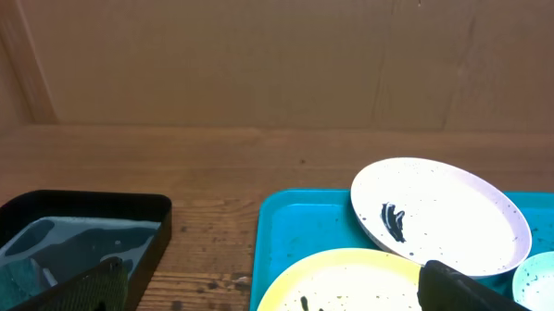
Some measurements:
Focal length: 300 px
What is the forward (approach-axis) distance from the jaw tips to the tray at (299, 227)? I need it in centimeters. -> 21.6
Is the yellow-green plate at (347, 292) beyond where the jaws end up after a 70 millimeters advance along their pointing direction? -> yes
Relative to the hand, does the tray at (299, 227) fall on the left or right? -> right
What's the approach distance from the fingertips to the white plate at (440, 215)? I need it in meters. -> 0.229
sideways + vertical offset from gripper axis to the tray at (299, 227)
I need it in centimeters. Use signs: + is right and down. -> (3.1, 14.6)
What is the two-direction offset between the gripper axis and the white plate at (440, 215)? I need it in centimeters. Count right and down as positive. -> (20.2, 13.8)
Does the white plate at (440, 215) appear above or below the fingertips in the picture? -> above
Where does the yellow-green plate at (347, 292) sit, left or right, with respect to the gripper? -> right
